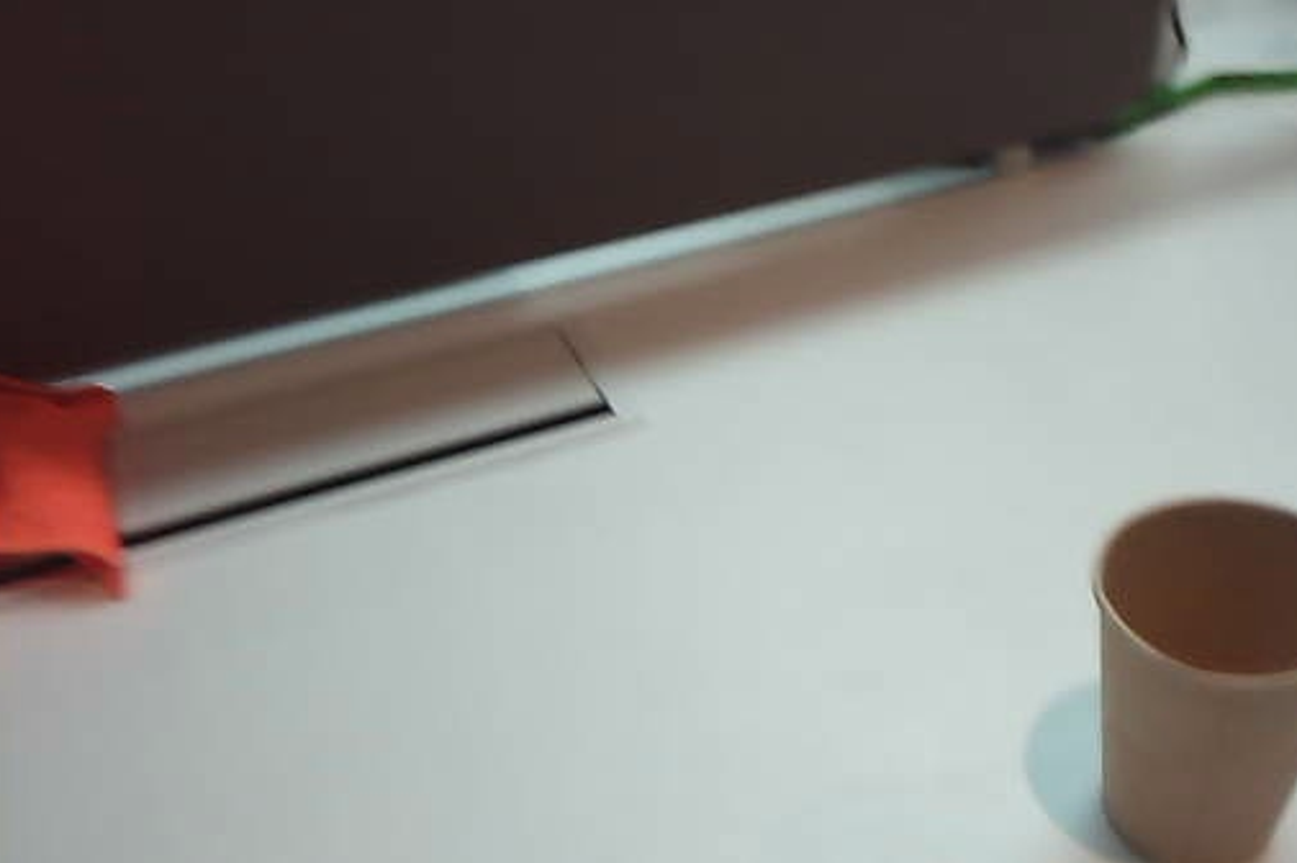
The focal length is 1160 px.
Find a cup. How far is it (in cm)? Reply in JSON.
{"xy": [1244, 612], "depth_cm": 35.0}
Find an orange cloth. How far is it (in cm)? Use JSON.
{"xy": [44, 437], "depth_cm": 51.1}
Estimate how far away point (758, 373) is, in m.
0.576
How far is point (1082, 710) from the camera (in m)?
0.402
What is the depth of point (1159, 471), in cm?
50.4
